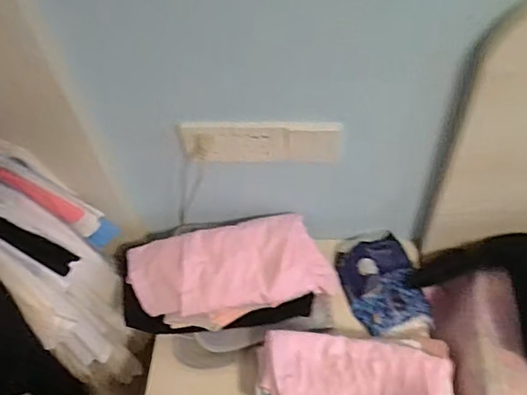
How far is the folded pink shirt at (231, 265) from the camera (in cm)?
94.9
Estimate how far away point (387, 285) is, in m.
0.964
